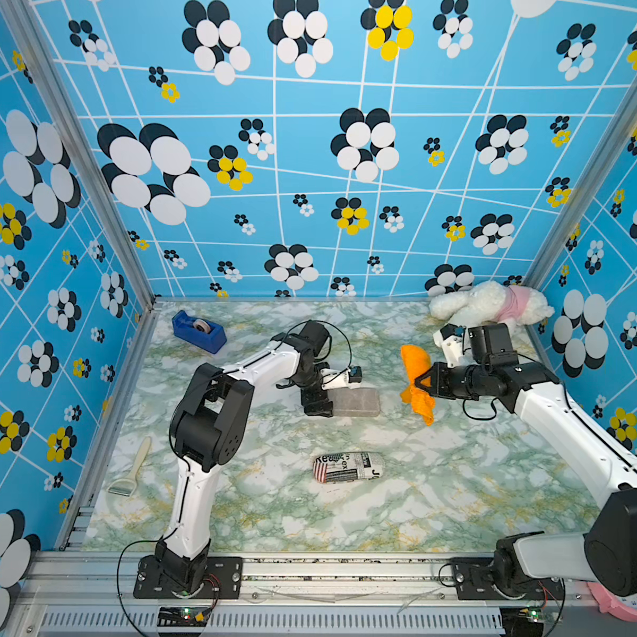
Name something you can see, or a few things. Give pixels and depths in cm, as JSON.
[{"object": "newspaper print eyeglass case", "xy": [335, 466], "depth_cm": 86.1}, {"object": "aluminium front rail", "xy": [79, 595], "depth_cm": 73.5}, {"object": "blue tape dispenser", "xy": [210, 337], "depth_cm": 106.3}]
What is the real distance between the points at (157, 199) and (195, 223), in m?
0.11
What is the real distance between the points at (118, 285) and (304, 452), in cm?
70.3
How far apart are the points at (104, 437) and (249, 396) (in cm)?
62.4
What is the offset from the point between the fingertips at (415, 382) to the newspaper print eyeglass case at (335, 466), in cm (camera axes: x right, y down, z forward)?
-17.2, 18.8, 1.8
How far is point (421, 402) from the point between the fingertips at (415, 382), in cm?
4.5
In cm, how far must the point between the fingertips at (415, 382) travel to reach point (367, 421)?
18.9
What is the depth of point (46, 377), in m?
0.81
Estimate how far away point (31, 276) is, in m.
0.77
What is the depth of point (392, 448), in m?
0.93
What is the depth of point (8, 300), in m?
0.71
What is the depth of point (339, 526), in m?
0.81
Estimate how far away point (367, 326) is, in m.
1.16
